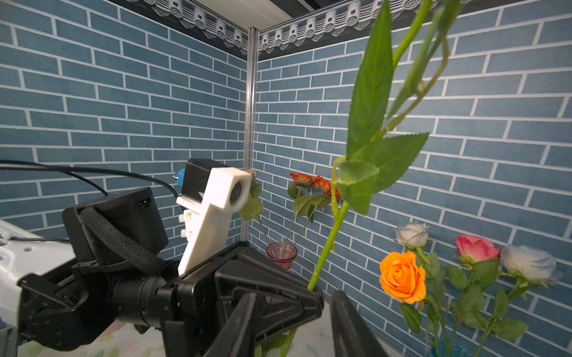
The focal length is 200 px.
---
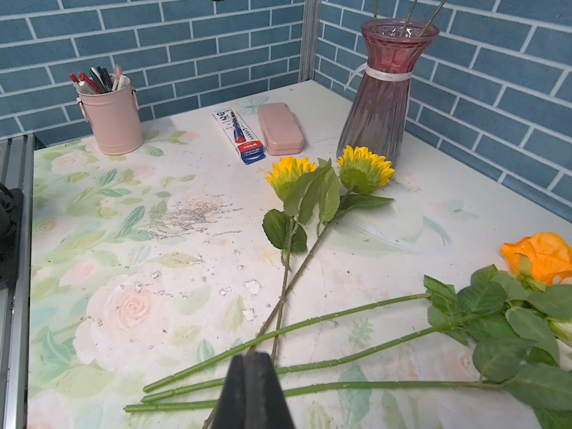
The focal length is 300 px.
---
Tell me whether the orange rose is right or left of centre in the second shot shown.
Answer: right
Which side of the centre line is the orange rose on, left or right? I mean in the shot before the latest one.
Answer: right
